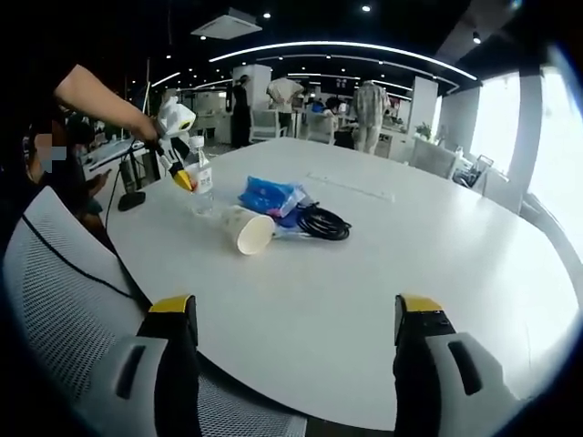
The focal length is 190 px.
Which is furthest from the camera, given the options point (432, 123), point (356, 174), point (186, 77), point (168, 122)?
point (186, 77)

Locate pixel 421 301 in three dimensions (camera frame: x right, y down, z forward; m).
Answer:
(0.068, 0.047, 0.080)

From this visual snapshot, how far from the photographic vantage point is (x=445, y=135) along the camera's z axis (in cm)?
353.1

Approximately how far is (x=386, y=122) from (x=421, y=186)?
16.298 feet

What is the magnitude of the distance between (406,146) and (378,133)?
547mm

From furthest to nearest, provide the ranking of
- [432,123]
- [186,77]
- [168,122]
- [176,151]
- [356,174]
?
[186,77] → [432,123] → [356,174] → [176,151] → [168,122]

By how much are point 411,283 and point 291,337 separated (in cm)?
22.2

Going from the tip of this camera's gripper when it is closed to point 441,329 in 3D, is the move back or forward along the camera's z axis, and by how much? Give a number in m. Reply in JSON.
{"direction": "back", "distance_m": 0.072}

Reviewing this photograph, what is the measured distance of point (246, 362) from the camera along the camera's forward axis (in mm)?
168

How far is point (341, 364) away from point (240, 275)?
194mm

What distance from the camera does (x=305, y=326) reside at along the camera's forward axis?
21.8 cm

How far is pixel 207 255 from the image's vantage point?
12.22 inches

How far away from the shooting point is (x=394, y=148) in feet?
8.444

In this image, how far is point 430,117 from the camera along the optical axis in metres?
3.689

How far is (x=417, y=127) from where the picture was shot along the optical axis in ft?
8.785

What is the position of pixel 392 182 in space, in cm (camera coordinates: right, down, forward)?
(38.0, -12.9, 67.6)

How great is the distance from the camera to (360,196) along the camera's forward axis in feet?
1.797

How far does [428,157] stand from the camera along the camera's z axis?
143.4 cm

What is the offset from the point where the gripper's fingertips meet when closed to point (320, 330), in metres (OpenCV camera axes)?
(0.022, 0.090, 0.086)

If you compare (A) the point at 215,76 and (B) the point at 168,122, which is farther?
(A) the point at 215,76

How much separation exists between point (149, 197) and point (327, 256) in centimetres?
53.4

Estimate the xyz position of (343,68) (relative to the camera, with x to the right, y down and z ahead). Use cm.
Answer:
(148.2, -440.8, 441.5)

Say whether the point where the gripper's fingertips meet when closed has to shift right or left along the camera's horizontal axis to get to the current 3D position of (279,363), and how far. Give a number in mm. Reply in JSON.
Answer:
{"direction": "left", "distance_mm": 29}

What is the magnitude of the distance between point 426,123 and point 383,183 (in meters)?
5.058

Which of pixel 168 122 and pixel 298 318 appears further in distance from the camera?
pixel 168 122

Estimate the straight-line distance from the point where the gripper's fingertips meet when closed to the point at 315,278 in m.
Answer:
0.168

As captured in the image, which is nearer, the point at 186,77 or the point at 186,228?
the point at 186,228
